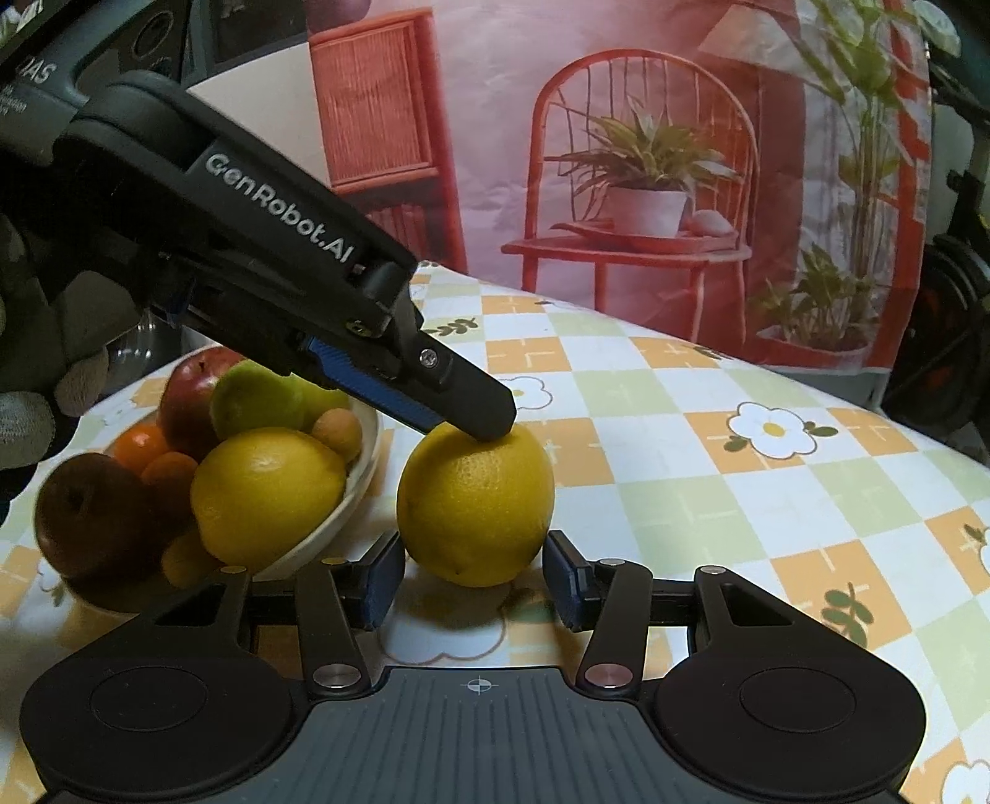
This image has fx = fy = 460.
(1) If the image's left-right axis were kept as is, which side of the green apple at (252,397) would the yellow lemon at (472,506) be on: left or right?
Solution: right
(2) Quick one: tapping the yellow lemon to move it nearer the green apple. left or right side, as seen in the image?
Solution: right
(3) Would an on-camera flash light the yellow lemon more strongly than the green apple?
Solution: yes
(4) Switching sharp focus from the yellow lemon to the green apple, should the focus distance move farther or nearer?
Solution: farther
